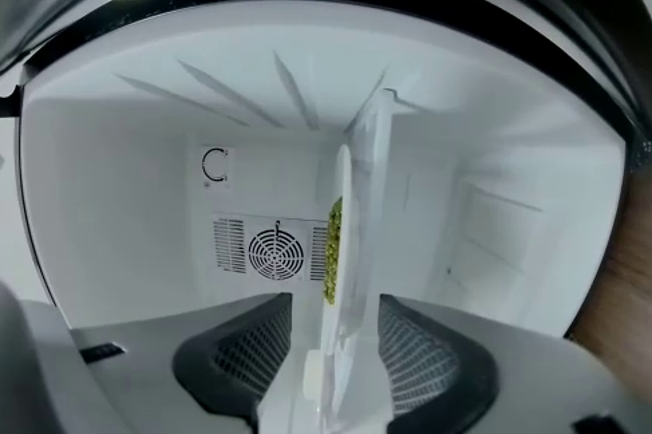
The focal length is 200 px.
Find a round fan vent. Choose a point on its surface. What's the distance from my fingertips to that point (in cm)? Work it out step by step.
Where the fingertips would meet: at (320, 297), depth ≈ 10.7 cm
Round fan vent: at (276, 255), depth ≈ 28.0 cm
Forward = object depth - fingertip depth = 28.0 - 10.7 = 17.3 cm
Right of the fingertips ≈ -7.4 cm
Down from the fingertips ≈ 2.3 cm
Straight-line distance = √(forward² + right² + down²) = √(17.3² + (-7.4)² + 2.3²) = 19.0 cm
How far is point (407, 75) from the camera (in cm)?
7.3
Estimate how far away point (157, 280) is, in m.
0.21
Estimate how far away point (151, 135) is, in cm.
18.0
